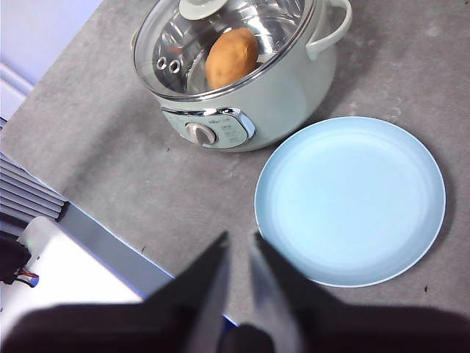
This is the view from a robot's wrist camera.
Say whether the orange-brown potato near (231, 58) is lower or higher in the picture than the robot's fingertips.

higher

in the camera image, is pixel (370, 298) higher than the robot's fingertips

no

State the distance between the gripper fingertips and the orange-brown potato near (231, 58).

approx 330 mm

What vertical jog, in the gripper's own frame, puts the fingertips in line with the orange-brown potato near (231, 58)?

up 59 mm

